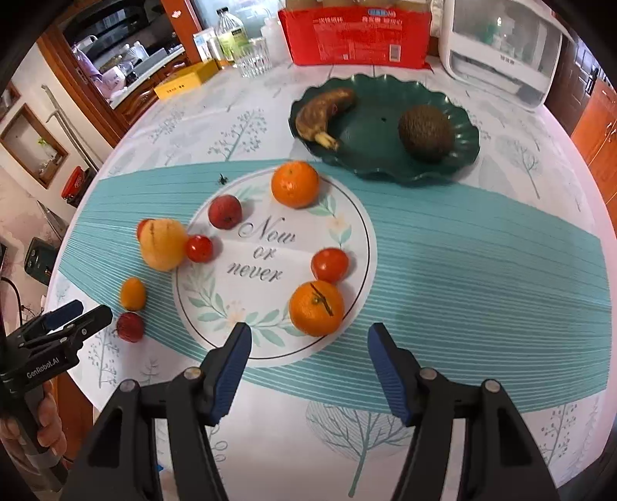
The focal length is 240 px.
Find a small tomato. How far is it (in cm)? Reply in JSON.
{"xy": [198, 248], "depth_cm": 20.0}
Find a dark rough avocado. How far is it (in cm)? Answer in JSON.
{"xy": [424, 133], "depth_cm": 17.8}
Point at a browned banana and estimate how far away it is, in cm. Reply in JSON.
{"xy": [322, 112], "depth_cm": 22.1}
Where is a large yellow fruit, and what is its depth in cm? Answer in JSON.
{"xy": [162, 248], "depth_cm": 18.1}
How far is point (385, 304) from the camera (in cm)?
17.7
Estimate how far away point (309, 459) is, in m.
0.14
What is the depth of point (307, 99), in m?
0.26
